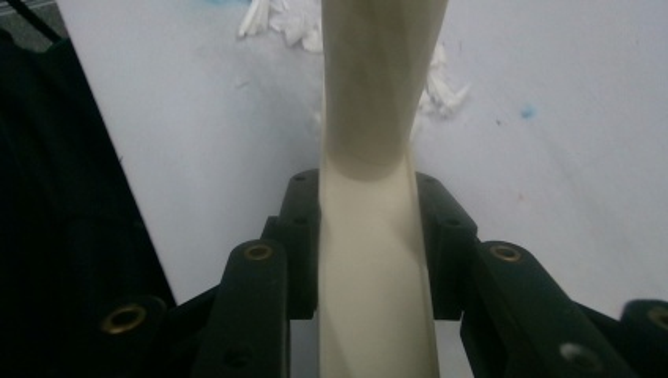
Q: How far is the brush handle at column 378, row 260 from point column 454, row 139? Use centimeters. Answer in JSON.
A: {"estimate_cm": 14.1}
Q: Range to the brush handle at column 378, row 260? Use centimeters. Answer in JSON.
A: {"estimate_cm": 8.4}
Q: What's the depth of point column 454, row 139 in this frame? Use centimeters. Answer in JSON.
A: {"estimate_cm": 20.2}
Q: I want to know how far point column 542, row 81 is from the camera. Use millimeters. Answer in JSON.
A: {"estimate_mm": 227}
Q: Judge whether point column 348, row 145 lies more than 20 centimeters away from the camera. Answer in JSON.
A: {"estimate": false}
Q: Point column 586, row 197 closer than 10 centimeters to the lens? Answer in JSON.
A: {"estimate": false}
